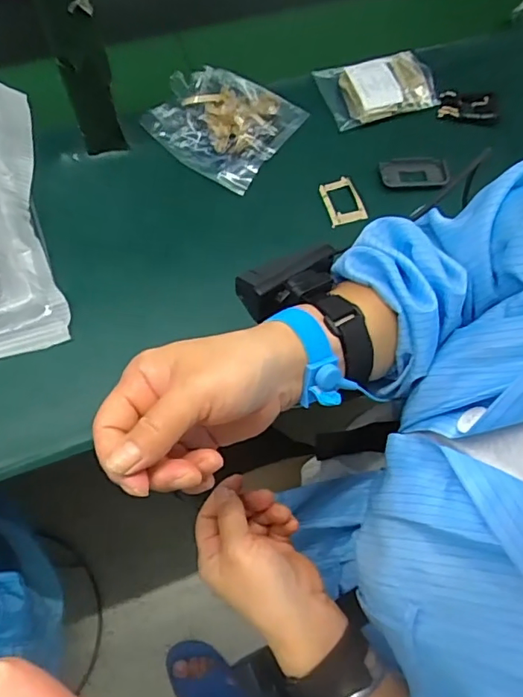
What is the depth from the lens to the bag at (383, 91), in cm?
63.0
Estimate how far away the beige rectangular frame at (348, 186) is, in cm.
58.1
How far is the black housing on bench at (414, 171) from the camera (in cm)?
59.8
